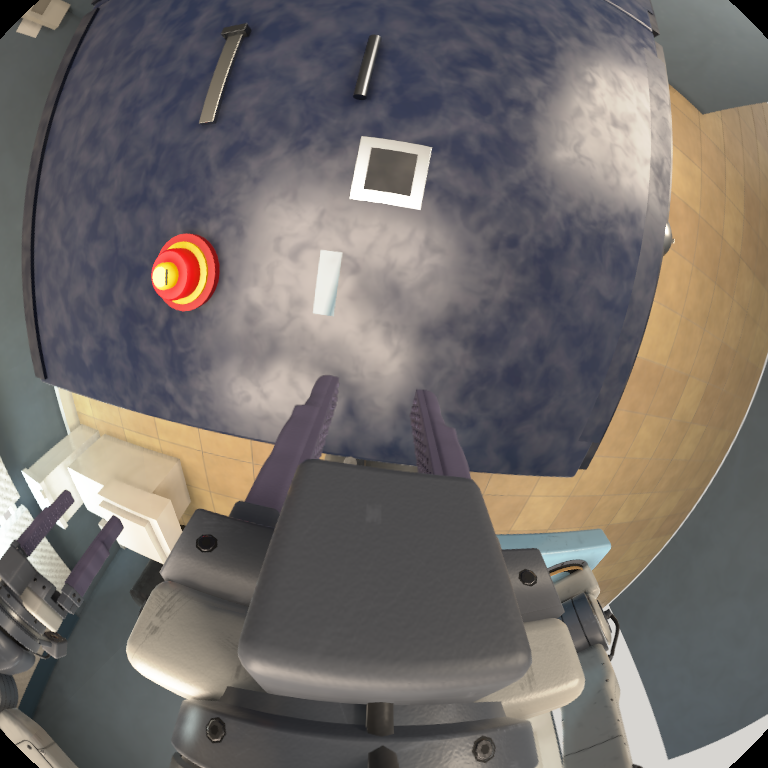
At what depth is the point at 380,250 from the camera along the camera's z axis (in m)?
0.325

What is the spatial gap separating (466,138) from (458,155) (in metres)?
0.026

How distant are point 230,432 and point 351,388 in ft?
0.660

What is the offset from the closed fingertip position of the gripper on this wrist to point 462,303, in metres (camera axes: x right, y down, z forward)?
(0.097, -0.101, 0.180)

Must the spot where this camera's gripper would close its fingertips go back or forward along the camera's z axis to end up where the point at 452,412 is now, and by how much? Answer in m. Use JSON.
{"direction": "forward", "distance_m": 0.237}

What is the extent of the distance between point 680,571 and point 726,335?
2.619 metres

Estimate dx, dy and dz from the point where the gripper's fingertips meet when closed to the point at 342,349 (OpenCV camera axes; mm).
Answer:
(-46, -48, 203)

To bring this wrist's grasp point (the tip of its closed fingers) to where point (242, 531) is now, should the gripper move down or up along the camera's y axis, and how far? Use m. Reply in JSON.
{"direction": "down", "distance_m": 0.024}

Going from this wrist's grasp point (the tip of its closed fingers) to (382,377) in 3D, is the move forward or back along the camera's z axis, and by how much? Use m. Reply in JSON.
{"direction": "forward", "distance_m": 0.218}

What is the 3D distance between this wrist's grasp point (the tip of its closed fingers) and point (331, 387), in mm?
28

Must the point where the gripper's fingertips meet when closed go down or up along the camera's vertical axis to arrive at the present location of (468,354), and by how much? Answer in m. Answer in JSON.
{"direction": "up", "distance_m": 0.043}

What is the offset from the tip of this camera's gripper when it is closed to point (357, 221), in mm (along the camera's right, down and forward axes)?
(-25, -187, 143)

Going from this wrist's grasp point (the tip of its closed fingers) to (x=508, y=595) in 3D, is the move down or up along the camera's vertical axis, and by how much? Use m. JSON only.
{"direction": "down", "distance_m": 0.019}

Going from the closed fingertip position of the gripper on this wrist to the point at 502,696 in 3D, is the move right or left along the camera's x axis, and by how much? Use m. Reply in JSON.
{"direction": "right", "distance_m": 0.023}

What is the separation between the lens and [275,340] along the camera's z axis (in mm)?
367

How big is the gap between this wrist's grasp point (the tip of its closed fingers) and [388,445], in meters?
0.270

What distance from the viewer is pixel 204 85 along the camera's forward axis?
221mm

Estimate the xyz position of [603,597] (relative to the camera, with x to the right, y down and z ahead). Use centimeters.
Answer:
(273.7, 266.2, 253.8)

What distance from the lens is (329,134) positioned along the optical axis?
0.268 m

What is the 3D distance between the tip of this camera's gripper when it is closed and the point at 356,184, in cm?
26.0
